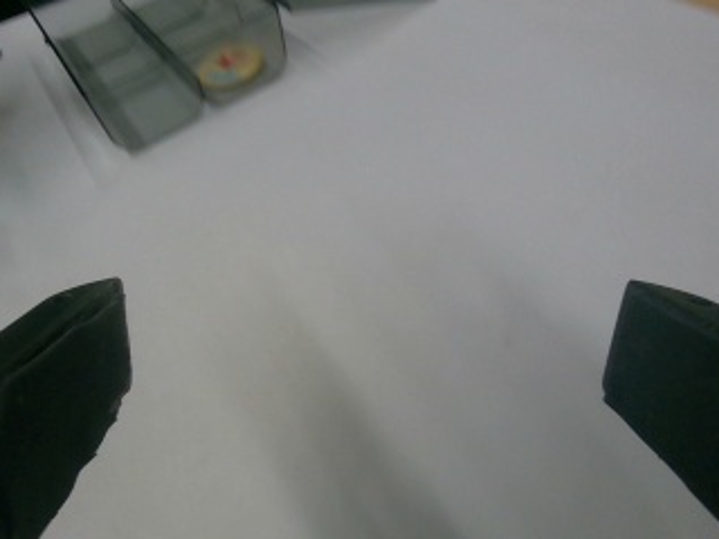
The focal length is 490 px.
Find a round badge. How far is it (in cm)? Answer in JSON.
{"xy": [232, 64], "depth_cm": 31.9}
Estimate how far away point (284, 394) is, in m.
0.195
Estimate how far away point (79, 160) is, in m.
0.302
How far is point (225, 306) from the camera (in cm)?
22.3
